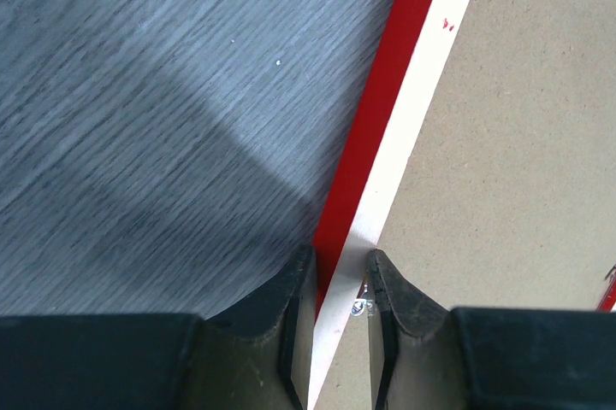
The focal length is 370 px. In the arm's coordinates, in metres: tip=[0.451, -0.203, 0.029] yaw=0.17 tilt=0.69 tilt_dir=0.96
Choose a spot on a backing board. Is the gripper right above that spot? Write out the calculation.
Backing board: at (530, 145)
Spot straight below the gripper: (338, 251)
Error right in the picture ≈ 0.117 m
Error up in the picture ≈ 0.029 m
Picture right, in the arm's axes = (cos(yaw), sin(yaw)) = (cos(0.17), sin(0.17)) = (0.986, 0.169)
Picture up, in the arm's axes = (-sin(yaw), cos(yaw)) = (-0.169, 0.986)
Move = error right × picture right + error up × picture up = 0.117 × (0.986, 0.169) + 0.029 × (-0.169, 0.986) = (0.110, 0.048) m
Target = tip + move = (0.451, -0.203) + (0.110, 0.048) = (0.561, -0.155) m
Length of the move = √(0.110² + 0.048²) = 0.120 m
Lined up (within 0.02 m)? 0.120 ≥ 0.02, so no
